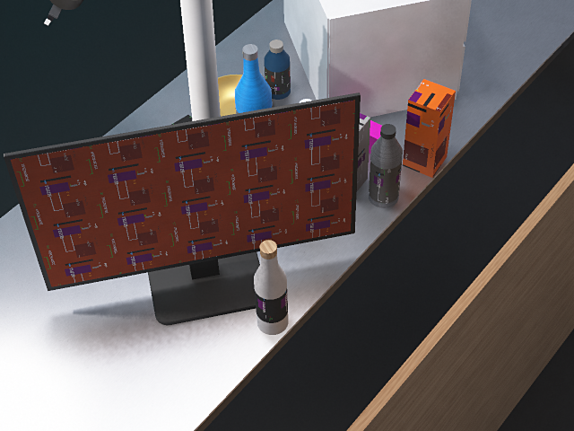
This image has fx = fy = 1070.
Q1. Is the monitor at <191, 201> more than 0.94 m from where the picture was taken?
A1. Yes

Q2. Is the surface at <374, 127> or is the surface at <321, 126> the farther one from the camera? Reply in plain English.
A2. It would be the surface at <374, 127>.

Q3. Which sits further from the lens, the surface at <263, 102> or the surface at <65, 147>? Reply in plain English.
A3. The surface at <263, 102> is farther.

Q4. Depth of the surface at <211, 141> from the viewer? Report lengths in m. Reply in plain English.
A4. It's about 1.80 m away.

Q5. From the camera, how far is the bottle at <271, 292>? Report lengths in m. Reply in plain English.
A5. It's about 1.91 m away.

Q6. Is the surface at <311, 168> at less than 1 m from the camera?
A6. No

